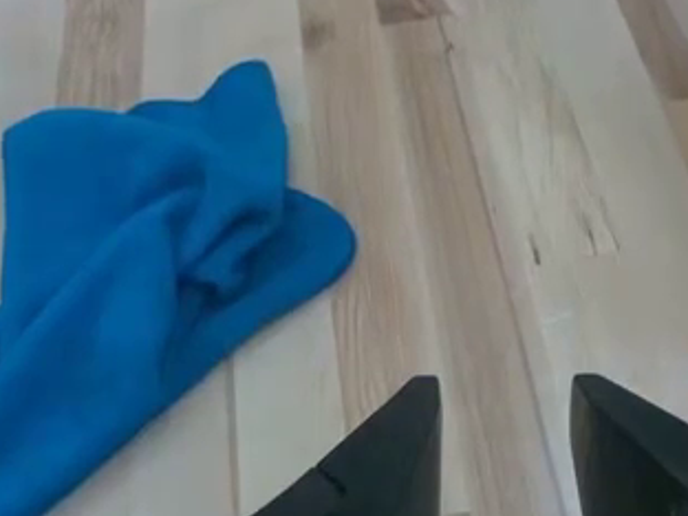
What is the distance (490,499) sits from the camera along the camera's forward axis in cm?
27.0

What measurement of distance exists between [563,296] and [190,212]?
0.166 meters

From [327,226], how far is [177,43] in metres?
0.159

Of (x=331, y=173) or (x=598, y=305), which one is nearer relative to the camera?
(x=598, y=305)

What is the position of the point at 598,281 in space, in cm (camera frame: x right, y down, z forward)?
(11.3, 1.0, 30.6)

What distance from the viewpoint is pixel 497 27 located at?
0.391m

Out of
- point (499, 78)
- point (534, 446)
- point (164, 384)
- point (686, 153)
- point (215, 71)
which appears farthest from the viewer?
point (215, 71)

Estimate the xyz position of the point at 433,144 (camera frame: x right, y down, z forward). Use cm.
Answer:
(4.5, -5.7, 35.7)

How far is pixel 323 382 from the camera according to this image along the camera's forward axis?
0.304 metres

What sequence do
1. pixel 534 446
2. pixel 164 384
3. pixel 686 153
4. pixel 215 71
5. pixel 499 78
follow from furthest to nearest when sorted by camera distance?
pixel 215 71
pixel 499 78
pixel 686 153
pixel 164 384
pixel 534 446

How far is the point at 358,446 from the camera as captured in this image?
3.13 inches

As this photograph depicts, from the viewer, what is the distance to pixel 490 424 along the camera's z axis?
0.931 feet

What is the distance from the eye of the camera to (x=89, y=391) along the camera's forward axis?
299 millimetres

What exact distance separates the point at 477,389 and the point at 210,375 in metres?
0.113

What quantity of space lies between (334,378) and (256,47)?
0.659 ft

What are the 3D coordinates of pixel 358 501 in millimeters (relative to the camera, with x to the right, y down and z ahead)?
(1, 23, 67)

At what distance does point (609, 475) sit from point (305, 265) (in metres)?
0.247

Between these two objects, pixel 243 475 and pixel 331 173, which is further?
pixel 331 173

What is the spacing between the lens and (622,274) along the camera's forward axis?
0.306 metres

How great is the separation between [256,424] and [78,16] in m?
0.278

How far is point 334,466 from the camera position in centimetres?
7.5

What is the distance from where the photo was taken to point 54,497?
0.950ft
